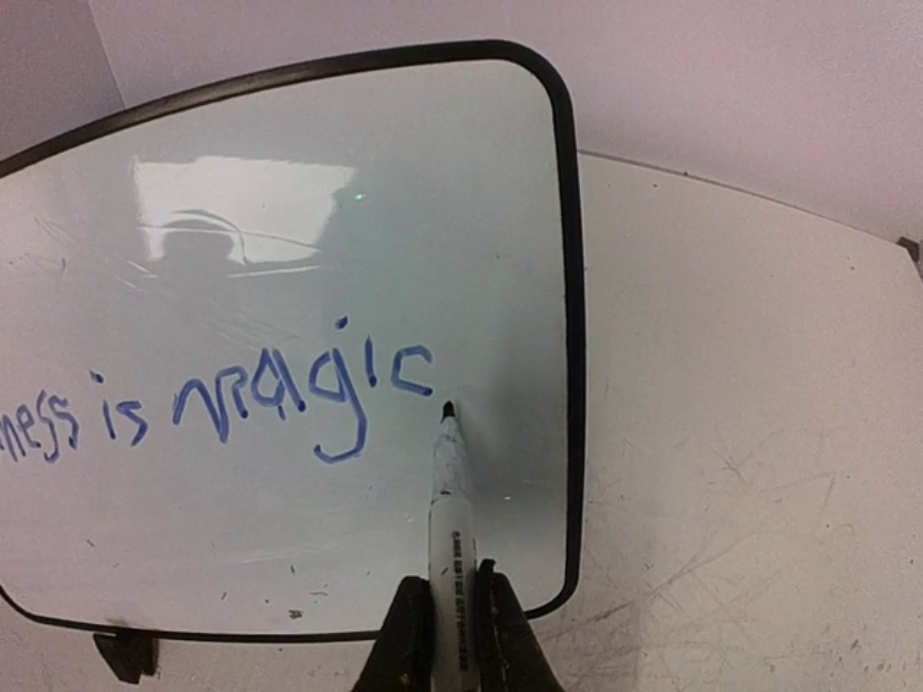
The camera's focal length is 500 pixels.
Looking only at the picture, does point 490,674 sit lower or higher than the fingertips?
lower
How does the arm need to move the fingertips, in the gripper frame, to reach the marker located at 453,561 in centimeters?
0 cm to the left, then 1 cm up, then 0 cm forward
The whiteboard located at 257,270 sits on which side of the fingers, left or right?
left
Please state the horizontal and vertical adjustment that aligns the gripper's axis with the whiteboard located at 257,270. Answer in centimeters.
5 cm to the left, then 5 cm up
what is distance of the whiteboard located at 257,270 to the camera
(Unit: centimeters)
approx. 13 cm
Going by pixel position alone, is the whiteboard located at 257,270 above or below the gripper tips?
above
